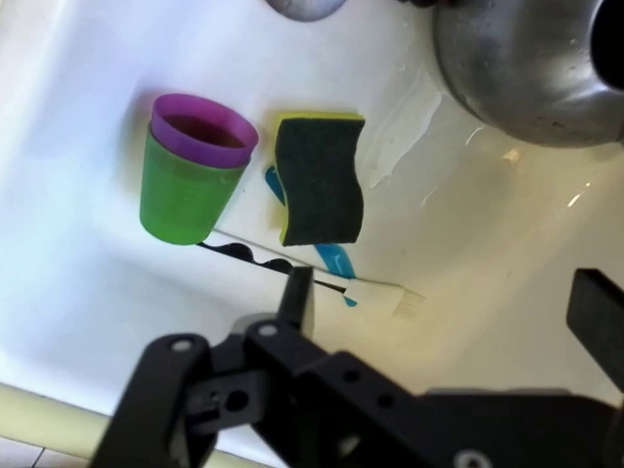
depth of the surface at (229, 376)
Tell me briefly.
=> Close to 4.4 inches.
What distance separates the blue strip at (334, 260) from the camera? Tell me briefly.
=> Maybe 18.4 inches.
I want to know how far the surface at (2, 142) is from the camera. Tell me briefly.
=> It's 14.1 inches away.
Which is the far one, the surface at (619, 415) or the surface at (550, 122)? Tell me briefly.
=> That's the surface at (550, 122).
